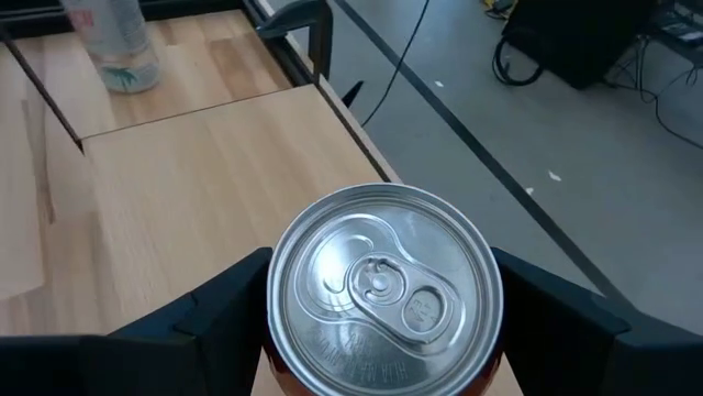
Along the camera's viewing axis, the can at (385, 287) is 0.081 m out.
